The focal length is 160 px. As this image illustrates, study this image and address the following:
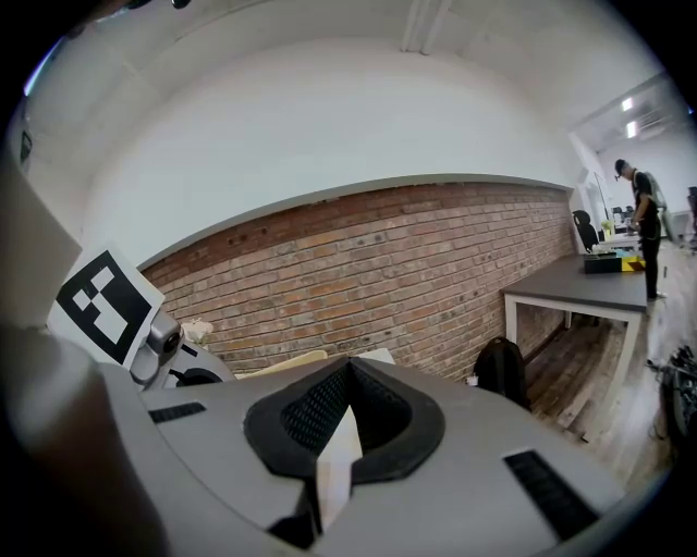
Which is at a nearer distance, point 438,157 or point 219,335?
point 438,157

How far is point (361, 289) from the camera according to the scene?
77.9cm

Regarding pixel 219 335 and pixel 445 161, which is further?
pixel 219 335

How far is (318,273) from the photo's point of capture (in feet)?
2.521

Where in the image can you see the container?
(285, 362)

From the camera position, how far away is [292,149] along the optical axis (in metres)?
0.621

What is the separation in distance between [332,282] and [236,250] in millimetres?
526

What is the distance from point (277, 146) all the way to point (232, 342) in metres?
1.023

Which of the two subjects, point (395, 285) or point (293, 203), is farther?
point (395, 285)

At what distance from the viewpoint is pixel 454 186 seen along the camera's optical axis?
31.40 inches

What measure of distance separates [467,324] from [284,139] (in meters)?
1.372

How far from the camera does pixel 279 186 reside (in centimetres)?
62.2

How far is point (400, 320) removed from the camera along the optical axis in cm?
79.1

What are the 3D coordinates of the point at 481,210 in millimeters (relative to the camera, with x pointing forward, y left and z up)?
(810, -813, 408)

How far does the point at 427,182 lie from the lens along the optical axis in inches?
28.54

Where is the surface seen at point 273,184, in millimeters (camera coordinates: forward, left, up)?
(621, 327, 400)

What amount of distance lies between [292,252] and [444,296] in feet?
2.666

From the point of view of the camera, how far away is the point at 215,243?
739 mm
